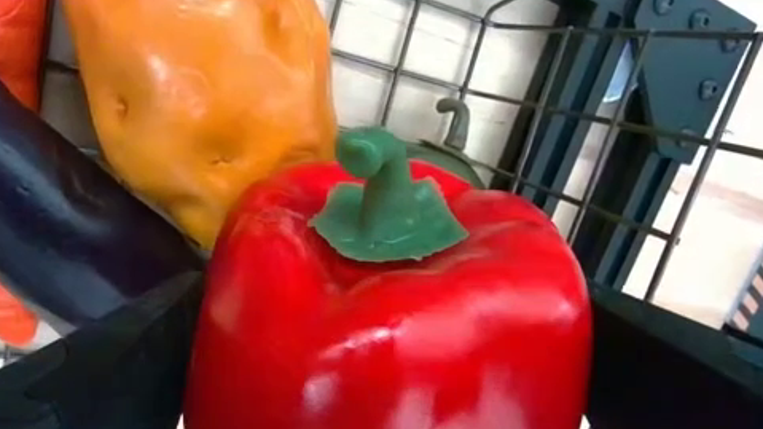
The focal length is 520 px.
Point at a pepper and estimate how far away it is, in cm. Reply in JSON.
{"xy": [391, 366], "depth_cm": 7.0}
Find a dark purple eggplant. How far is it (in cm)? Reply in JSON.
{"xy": [40, 214], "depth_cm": 12.3}
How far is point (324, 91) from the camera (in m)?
0.14
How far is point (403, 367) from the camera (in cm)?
7.0
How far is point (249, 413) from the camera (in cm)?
7.3
